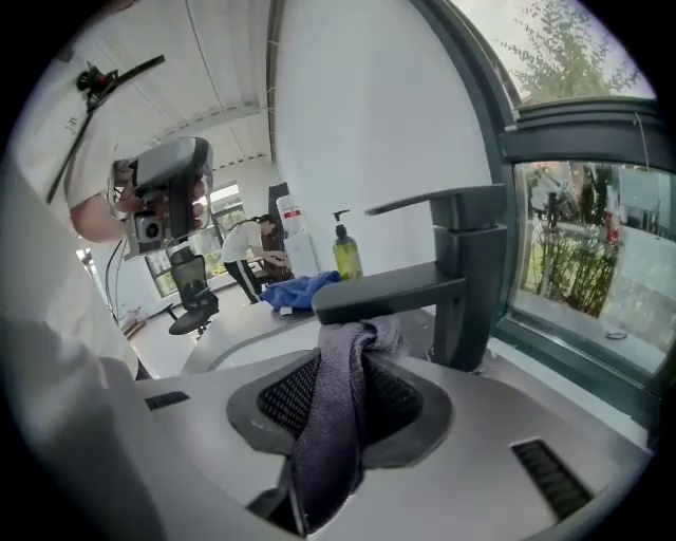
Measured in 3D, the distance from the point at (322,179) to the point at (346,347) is 89.4 cm.
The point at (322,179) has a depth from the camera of 79.3 cm.
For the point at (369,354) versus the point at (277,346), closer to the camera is the point at (369,354).
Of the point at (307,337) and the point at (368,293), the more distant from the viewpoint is the point at (307,337).
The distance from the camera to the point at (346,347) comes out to 9.5 cm.
